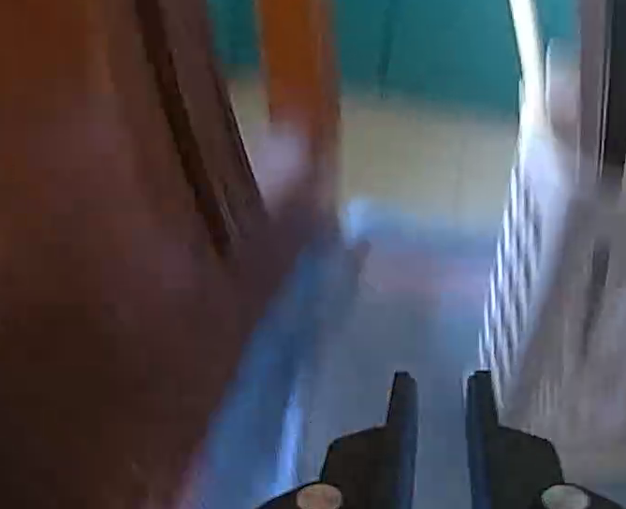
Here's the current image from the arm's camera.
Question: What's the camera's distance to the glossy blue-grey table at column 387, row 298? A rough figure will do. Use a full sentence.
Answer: The range from the camera to the glossy blue-grey table at column 387, row 298 is 12in.

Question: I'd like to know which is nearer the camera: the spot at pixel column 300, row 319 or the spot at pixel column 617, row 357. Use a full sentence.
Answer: Out of the spot at pixel column 300, row 319 and the spot at pixel column 617, row 357, closest to the camera is the spot at pixel column 617, row 357.

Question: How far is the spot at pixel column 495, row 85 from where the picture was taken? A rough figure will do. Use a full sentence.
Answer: The camera sees the spot at pixel column 495, row 85 at a depth of 56in.

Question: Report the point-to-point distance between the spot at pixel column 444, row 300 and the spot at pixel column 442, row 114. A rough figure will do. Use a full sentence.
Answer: The direct distance between the spot at pixel column 444, row 300 and the spot at pixel column 442, row 114 works out to 51in.

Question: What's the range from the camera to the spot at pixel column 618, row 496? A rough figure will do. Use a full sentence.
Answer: The distance between the lens and the spot at pixel column 618, row 496 is 8in.

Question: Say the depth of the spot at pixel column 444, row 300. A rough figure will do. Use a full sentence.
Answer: The scene depth at the spot at pixel column 444, row 300 is 12in.

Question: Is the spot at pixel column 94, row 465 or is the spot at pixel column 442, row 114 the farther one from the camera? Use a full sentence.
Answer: Of the spot at pixel column 94, row 465 and the spot at pixel column 442, row 114, the one sitting further away is the spot at pixel column 442, row 114.

